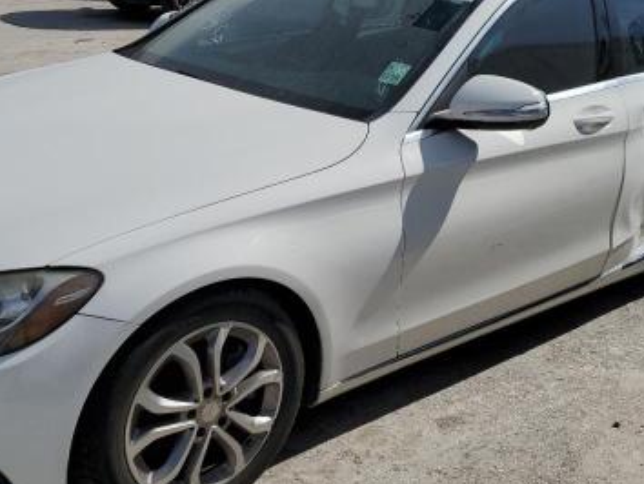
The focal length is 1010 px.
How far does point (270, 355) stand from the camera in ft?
9.73

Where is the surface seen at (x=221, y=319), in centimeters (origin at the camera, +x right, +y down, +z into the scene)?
(-28, 21, 278)

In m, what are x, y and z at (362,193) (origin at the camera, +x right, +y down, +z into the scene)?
(0.12, -0.15, 3.07)

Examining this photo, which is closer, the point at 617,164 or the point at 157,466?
the point at 157,466

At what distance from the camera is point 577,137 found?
12.4ft

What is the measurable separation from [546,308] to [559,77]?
2.92 feet

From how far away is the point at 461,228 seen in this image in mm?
3369

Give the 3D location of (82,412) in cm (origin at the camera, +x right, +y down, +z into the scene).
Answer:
(-62, 44, 259)

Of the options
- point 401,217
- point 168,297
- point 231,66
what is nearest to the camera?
point 168,297

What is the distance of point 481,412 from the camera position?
3.68m

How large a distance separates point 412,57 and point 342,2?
55 centimetres

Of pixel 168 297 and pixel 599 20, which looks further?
pixel 599 20

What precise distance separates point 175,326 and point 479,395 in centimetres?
152

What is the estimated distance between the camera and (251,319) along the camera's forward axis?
285 centimetres

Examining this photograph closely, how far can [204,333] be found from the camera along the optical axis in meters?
2.77

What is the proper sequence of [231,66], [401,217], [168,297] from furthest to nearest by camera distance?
1. [231,66]
2. [401,217]
3. [168,297]

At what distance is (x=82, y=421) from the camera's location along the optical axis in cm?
261

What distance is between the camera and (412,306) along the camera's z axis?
3.30 meters

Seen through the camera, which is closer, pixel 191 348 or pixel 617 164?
pixel 191 348

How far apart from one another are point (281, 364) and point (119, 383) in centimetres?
56

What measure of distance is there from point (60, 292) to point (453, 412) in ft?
5.54

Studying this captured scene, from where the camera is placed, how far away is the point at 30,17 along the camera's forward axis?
42.0 feet

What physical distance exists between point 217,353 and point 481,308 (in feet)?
3.79
